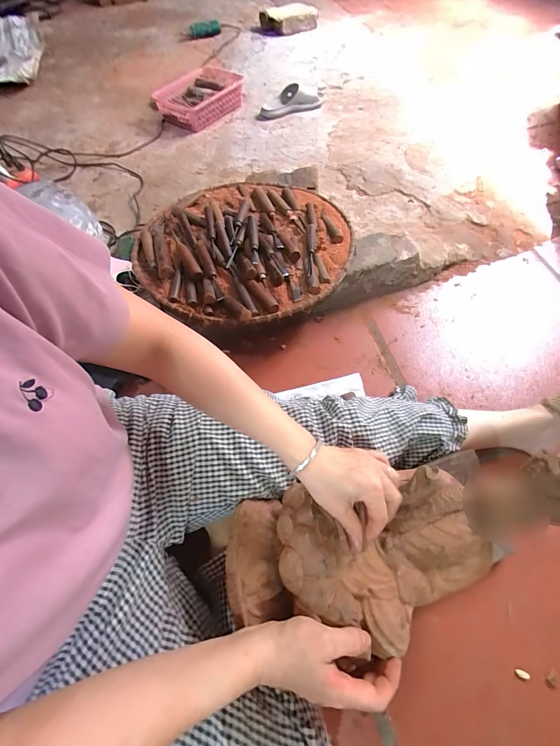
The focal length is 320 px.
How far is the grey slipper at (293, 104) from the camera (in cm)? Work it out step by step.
Opposite edges: (256, 117), (322, 101)
True size across the line of sight ≈ 24.2 cm
Size in pixels = sqrt((322 - 256)^2 + (117 - 101)^2) = 68 px
Distance = focal length * true size / size in pixels = 320 * 24.2 / 68 = 113.9 cm
